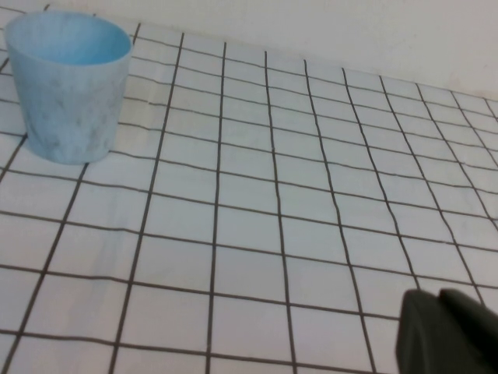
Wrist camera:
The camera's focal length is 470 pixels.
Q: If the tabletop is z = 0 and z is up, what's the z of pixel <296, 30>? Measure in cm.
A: 3.1 cm.
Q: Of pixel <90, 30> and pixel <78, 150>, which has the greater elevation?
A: Pixel <90, 30>.
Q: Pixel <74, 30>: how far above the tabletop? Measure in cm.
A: 7.3 cm.
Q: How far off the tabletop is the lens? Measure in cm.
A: 23.6 cm.
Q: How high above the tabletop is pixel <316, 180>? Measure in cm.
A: 0.0 cm.
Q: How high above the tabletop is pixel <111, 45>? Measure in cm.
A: 7.2 cm.
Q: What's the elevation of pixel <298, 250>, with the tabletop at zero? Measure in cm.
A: 0.0 cm.
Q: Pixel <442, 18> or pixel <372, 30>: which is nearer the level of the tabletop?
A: Pixel <372, 30>.
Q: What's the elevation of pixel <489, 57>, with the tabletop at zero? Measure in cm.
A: 5.2 cm.
